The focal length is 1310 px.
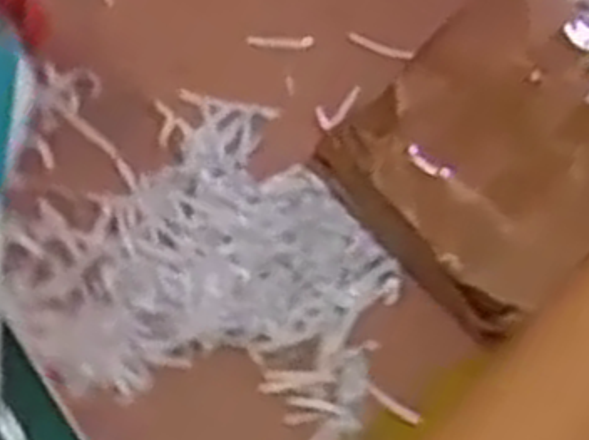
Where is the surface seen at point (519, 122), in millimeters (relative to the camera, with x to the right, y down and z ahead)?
(276, -118, 1659)

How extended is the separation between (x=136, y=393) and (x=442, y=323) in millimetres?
385

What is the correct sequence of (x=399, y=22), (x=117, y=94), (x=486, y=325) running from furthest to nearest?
1. (x=399, y=22)
2. (x=117, y=94)
3. (x=486, y=325)

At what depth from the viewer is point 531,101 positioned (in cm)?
163.8

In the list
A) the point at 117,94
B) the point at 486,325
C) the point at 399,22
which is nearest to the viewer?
the point at 486,325

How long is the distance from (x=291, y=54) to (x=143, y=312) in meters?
0.44

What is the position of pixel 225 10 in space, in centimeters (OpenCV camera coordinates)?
(-10.0, -29.6, 190.4)

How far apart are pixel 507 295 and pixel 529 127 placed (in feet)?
0.71

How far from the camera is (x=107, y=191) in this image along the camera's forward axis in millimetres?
1619

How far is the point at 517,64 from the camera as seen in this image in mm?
1716

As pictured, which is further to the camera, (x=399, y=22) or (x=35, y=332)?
(x=399, y=22)

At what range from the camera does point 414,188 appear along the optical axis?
156.1 centimetres

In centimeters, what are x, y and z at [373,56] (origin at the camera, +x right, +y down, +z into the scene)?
(10.3, -21.3, 176.1)

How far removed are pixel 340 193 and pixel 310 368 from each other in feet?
0.76

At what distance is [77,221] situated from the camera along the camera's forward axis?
1.59 m

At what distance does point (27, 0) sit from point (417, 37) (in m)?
0.60

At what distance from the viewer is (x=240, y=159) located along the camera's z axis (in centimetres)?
168.1

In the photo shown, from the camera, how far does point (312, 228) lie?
1613mm

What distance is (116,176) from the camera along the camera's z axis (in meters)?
1.64

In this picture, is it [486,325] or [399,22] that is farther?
[399,22]

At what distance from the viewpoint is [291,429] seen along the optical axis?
153.2cm

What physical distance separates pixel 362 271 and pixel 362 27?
1.467 feet

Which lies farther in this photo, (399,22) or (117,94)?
(399,22)
